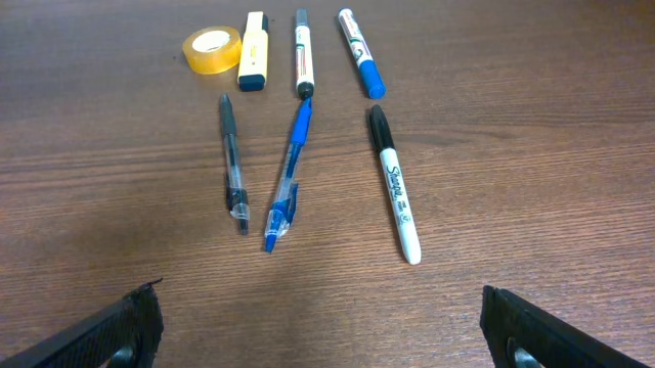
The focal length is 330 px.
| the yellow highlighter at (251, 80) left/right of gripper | left |
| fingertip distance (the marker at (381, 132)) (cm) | 18.3 |
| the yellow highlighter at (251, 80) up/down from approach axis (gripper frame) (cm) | 3.1 up |
